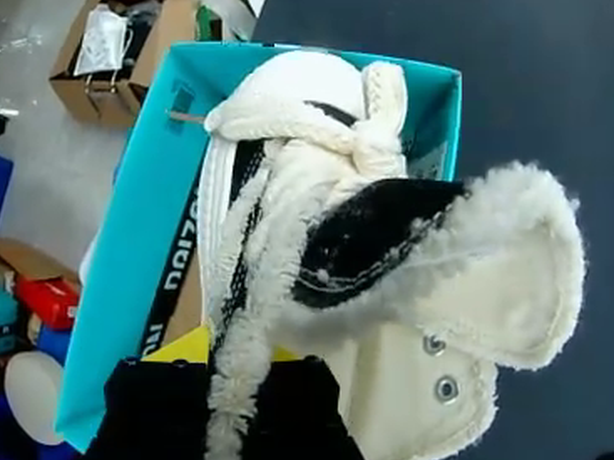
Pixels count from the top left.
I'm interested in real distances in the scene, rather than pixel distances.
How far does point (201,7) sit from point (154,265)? I'd say 75.1 cm.
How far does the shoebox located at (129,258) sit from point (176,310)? I'd say 9.7 cm.
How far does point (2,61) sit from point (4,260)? I'd say 167.3 cm.
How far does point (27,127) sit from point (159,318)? I'd say 186.3 cm.
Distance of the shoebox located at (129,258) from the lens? I'd estimate 25.8 cm.
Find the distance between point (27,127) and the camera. About 142.1 cm.
